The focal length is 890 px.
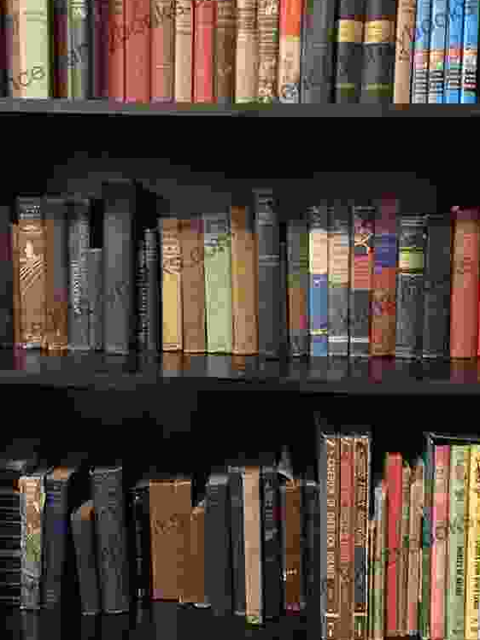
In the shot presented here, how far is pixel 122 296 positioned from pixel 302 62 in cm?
45

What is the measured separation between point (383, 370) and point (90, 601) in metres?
0.61

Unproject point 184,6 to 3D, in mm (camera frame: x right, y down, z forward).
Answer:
(-82, -467, 1322)

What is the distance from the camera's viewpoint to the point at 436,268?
53.9 inches

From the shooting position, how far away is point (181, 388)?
4.18 feet

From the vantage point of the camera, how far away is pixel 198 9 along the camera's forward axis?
1.32 meters

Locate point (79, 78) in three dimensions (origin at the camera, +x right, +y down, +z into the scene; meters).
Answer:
(-0.23, -0.35, 1.29)

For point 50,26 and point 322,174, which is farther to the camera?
point 322,174

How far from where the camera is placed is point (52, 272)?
55.8 inches

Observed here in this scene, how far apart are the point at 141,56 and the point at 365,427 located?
2.15 ft

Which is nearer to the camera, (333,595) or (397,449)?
(333,595)

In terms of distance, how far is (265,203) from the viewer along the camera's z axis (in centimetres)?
137

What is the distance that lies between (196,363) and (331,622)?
44cm

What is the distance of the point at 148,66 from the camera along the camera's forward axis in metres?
1.34

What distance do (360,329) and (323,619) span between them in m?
0.45

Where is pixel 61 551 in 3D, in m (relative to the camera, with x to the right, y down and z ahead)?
(-0.29, 0.37, 1.45)

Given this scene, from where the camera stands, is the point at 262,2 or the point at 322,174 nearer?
the point at 262,2

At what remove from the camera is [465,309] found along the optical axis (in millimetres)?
1380

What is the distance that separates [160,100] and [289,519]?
0.68 metres

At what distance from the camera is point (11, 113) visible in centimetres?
125

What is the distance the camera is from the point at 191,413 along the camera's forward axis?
1.63 metres
